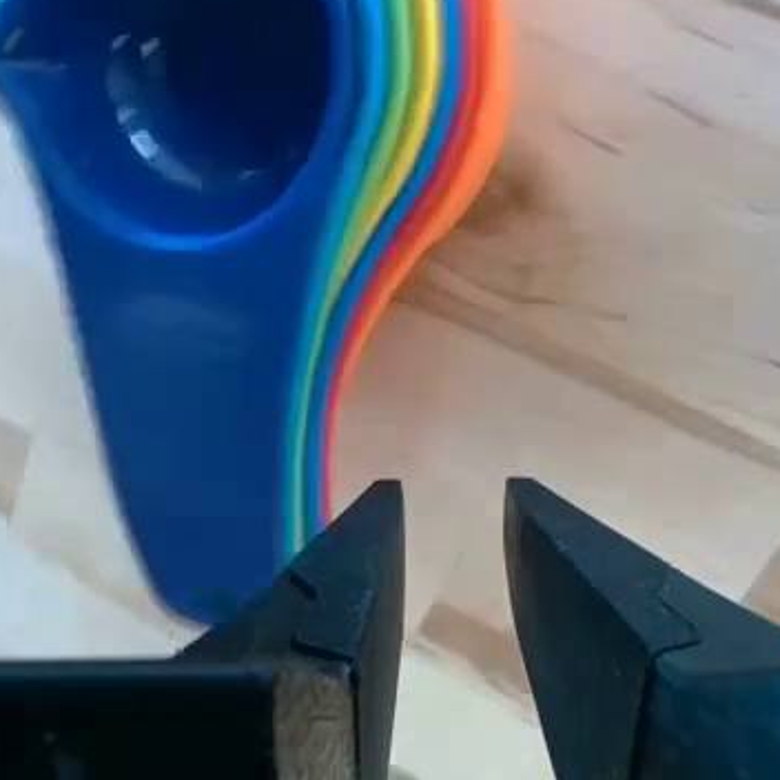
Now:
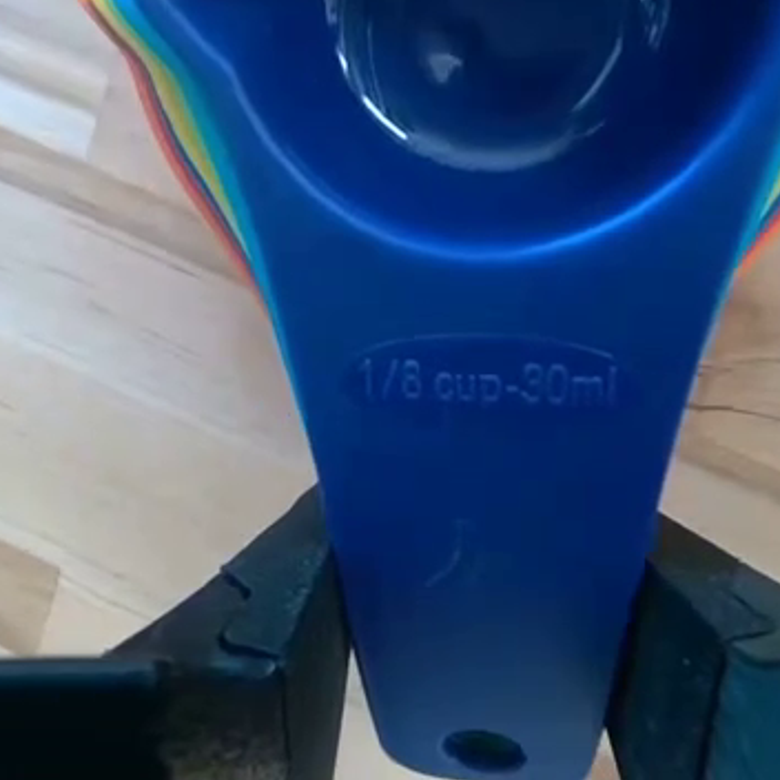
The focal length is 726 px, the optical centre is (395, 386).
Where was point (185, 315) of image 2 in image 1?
hidden
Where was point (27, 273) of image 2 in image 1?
[11, 189]
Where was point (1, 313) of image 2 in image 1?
out of view
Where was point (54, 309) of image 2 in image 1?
[30, 218]
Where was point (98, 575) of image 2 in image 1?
[61, 442]
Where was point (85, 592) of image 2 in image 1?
[51, 458]
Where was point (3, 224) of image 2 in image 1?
out of view
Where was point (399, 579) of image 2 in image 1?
moved
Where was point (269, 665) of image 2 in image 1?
on the gripper
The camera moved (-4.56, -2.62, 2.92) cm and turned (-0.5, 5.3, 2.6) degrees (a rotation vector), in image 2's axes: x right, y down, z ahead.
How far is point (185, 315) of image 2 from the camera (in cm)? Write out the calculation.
Match in image 1: hidden, so can't triangulate
Depth by eye ≈ 15.3 cm
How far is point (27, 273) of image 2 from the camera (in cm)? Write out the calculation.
Match in image 1: (11, 189)
Lens distortion: small
With the camera's turn undone = (11, 189) rotated by (0.5, -5.3, -2.6) degrees = (-90, 191)
Shift in x = -90 - 27 = -117 px
Pixels from centre = -90 - 395 = -485 px
Depth = (focal length * move right - pixels from centre * move ahead) / shift = (726 * (-4.56) - (-485) * 2.92) / (-117) = (-3310.56 - (-1416.2)) / (-117) = -1894.36 / (-117) = 16.2 cm
